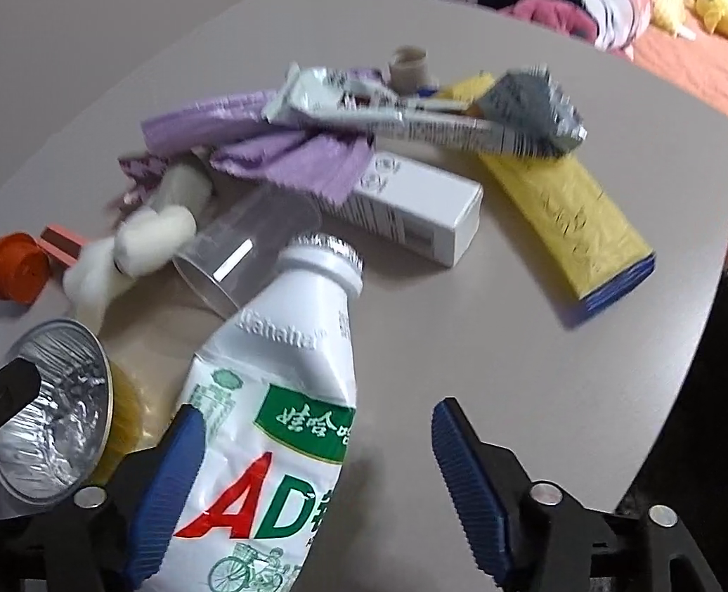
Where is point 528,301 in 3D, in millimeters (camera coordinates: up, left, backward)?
(-2, -67, -168)

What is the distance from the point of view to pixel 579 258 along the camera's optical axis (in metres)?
0.160

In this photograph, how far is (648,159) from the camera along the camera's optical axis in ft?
0.636

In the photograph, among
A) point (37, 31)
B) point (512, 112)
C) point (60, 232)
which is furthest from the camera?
point (37, 31)

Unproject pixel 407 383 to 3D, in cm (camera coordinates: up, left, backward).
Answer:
(-3.3, -1.7, -16.0)

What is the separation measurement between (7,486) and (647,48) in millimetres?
1153

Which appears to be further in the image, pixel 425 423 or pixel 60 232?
pixel 60 232

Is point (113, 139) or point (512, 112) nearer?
point (512, 112)

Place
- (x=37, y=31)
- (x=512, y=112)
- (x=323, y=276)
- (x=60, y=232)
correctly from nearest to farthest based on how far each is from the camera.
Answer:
(x=323, y=276), (x=512, y=112), (x=60, y=232), (x=37, y=31)

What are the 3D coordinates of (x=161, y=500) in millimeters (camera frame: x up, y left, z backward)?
(-44, 42, -77)

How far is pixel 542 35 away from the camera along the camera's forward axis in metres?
0.264

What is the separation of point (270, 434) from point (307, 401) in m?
0.016

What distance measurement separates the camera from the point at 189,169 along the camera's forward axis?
0.667 ft

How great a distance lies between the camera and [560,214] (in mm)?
167

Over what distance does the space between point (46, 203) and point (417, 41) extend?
0.311 metres

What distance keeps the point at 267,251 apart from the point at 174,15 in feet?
1.187

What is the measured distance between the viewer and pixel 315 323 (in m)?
0.137

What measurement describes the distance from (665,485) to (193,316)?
1.648ft

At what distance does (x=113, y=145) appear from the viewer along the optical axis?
11.11 inches

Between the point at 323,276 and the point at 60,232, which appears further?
the point at 60,232

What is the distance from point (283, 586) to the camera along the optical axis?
0.107 m

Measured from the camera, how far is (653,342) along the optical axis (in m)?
0.149

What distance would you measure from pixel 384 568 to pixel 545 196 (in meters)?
0.159
